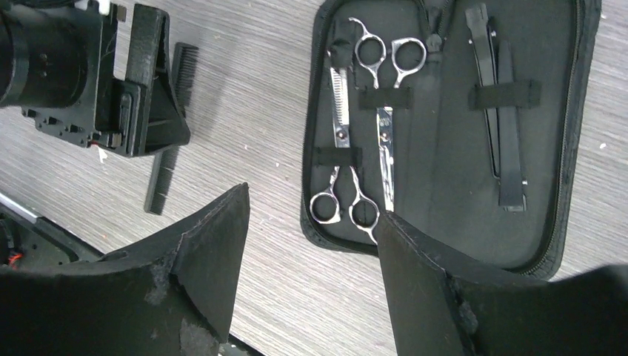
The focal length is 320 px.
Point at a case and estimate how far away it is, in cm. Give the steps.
Location: (456, 109)
Edge pixels: (309, 103), (577, 140)
Size in the image = √((577 - 309)² + (140 - 103)²) = 271 px
Physical size ≈ 20.7 cm
Distance = focal length × physical size / size in the image = 320 × 20.7 / 271 = 24.4 cm
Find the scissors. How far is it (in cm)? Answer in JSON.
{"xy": [384, 111], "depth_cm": 26.2}
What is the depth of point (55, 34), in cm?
17.9
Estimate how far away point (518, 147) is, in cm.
24.2
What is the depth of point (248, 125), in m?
0.295
